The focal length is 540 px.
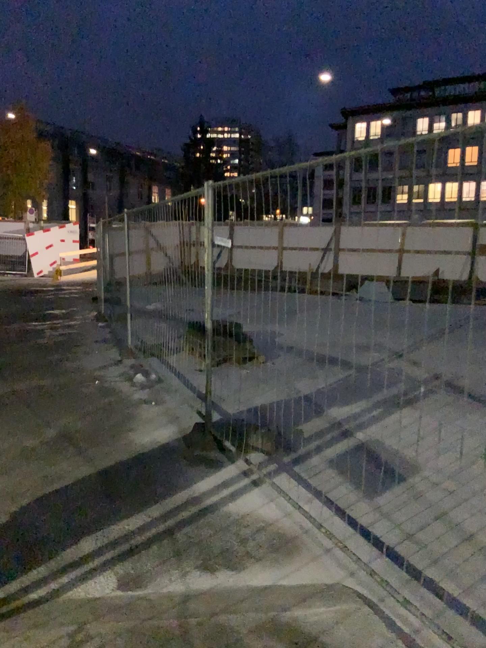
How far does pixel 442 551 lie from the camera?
2.71 meters

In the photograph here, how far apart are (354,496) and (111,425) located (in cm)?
208

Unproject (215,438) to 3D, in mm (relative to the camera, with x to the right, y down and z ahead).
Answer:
(-200, 901, 4004)

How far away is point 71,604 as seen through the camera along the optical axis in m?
2.27

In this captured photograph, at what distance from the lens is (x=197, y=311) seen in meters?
4.57

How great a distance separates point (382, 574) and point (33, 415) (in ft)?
10.8

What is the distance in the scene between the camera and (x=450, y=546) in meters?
2.76

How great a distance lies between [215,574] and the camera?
249cm

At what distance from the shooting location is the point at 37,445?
4.00 metres

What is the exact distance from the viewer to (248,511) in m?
3.08

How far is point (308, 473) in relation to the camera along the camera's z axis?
3.58m

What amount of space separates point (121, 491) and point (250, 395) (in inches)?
38.9

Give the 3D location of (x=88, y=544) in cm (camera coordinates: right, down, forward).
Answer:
(-78, 116, 274)

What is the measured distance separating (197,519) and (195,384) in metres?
1.55

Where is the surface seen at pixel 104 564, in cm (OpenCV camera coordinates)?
(-66, 118, 257)

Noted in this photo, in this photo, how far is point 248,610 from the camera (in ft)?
7.32

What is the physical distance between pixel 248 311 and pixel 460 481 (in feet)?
5.77
